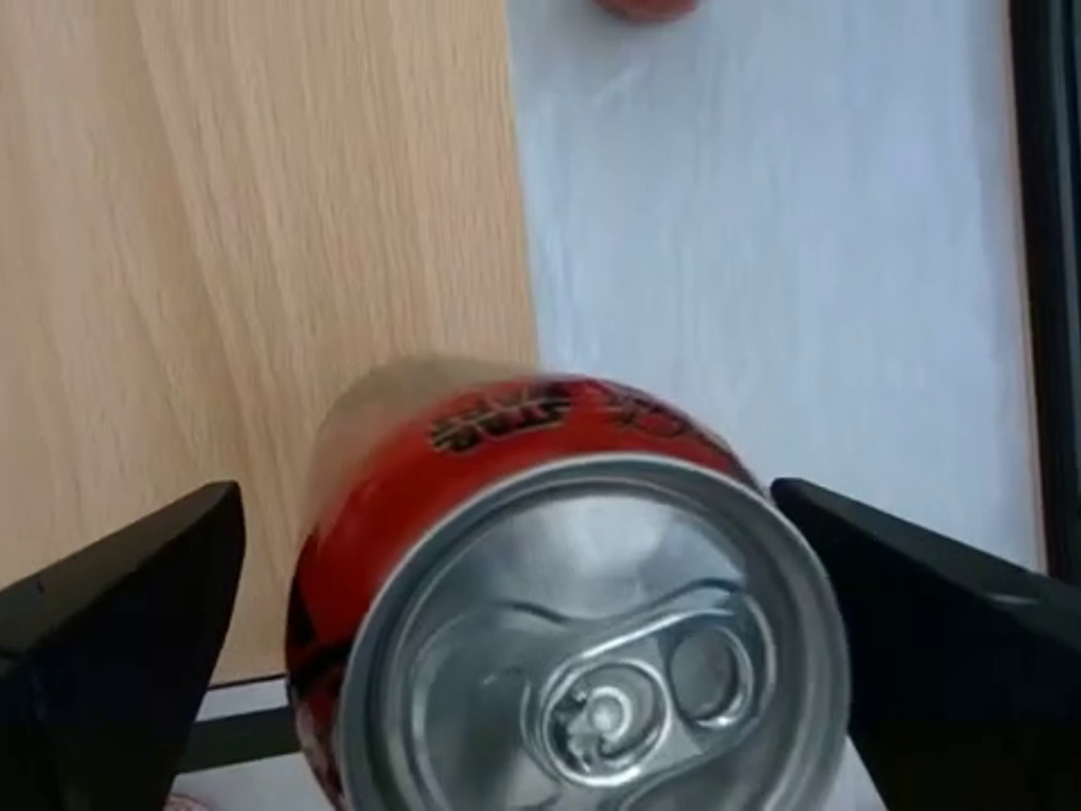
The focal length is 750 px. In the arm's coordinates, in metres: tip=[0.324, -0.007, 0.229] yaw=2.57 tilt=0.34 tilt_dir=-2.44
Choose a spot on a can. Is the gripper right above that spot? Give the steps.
Can: pixel (588, 620)
Going straight down, the gripper lands at: (514, 534)
Offset right in the picture ≈ 0.000 m
Offset up in the picture ≈ -0.002 m
Picture right, in the arm's axes = (cos(yaw), sin(yaw)) = (cos(2.57), sin(2.57)) = (-0.841, 0.541)
Picture up, in the arm's axes = (-sin(yaw), cos(yaw)) = (-0.541, -0.841)
Move = offset right * picture right + offset up * picture up = 0.000 * (-0.841, 0.541) + (-0.002) * (-0.541, -0.841) = (0.001, 0.002) m
Goal = tip + move = (0.324, -0.007) + (0.001, 0.002) = (0.325, -0.005) m
Length of the move = sqrt(0.001^2 + 0.002^2) = 0.002 m
Lined up (within 0.02 m)? 0.002 < 0.02, so yes
